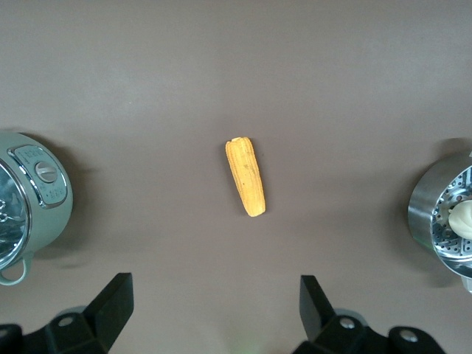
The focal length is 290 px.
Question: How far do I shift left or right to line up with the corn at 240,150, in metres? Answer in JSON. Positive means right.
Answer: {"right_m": 0.018}

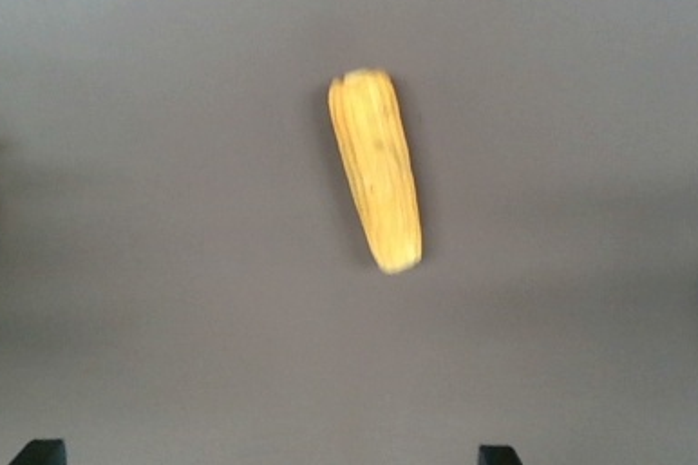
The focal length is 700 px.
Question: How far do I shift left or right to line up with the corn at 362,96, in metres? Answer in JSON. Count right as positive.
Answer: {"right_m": 0.042}

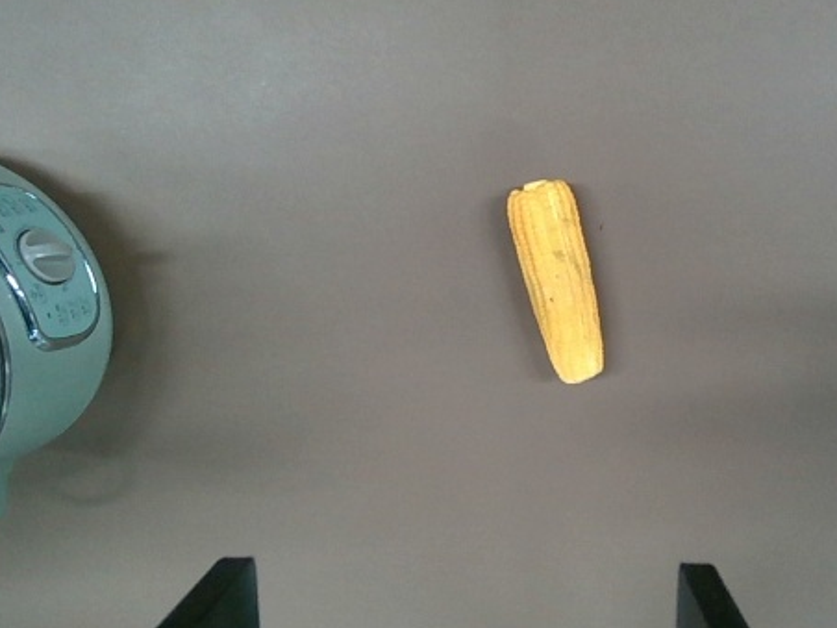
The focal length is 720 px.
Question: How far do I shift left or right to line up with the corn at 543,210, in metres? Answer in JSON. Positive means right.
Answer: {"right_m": 0.030}

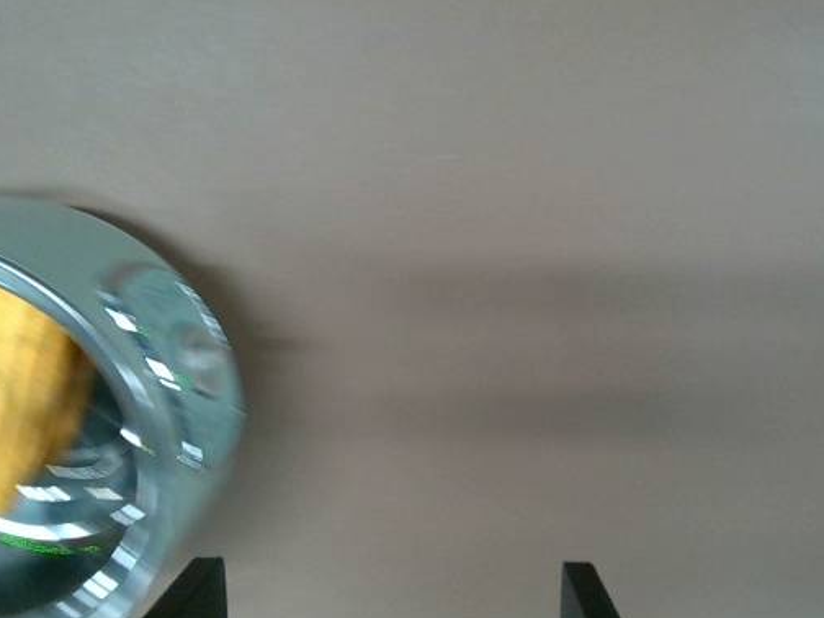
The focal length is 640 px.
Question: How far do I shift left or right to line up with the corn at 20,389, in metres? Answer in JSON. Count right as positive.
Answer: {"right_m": -0.210}

